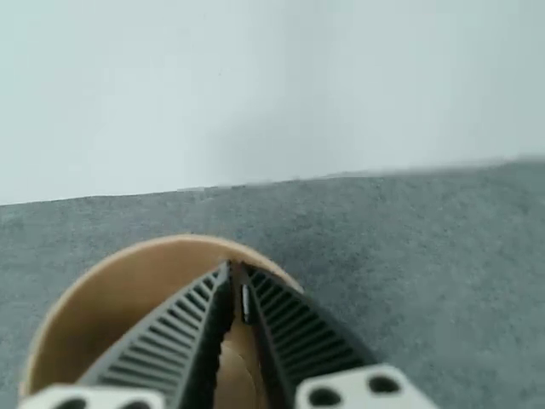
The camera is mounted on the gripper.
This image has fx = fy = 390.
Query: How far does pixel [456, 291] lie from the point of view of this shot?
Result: 10.2 in
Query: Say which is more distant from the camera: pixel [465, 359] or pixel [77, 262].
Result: pixel [77, 262]
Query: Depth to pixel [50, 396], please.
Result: 2.8 in
